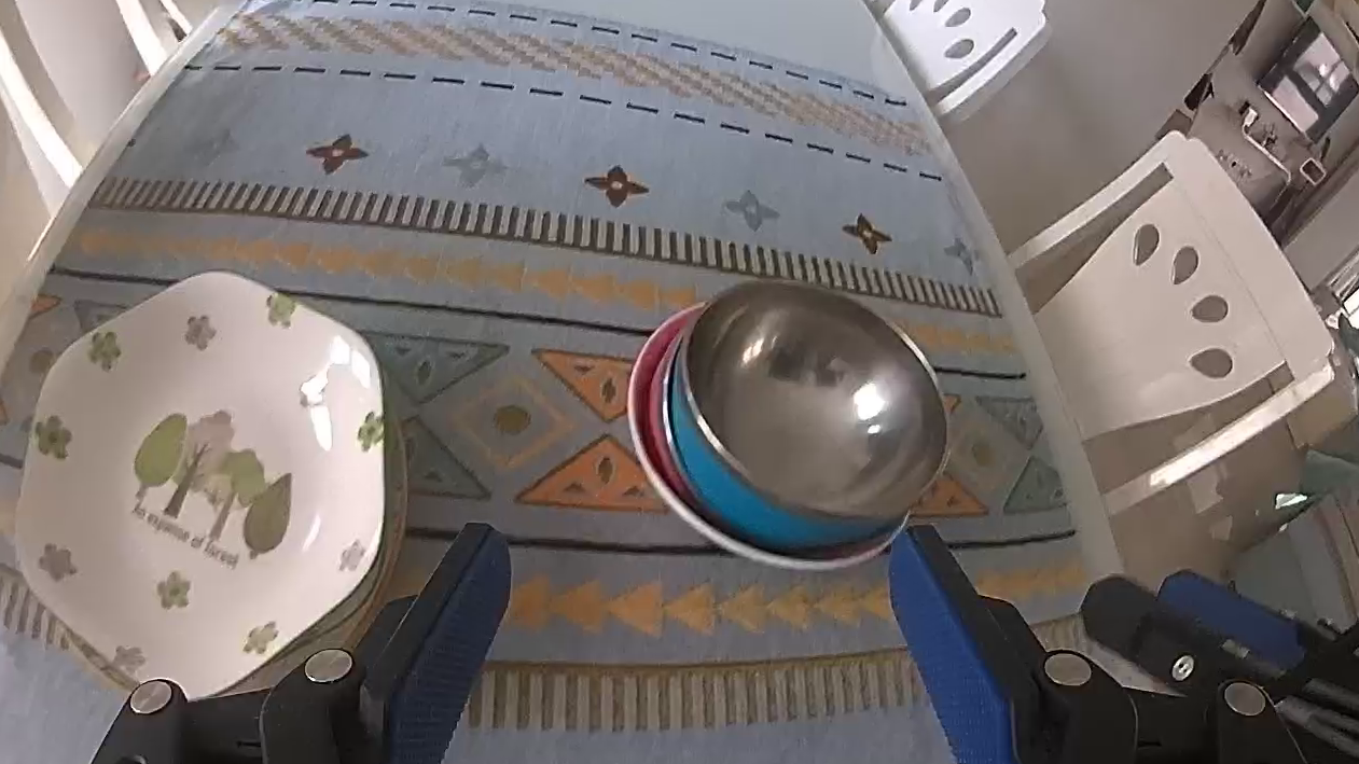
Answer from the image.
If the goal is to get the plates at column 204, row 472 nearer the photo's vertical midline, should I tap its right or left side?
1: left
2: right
1
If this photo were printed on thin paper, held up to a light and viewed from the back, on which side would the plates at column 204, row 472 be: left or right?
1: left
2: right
2
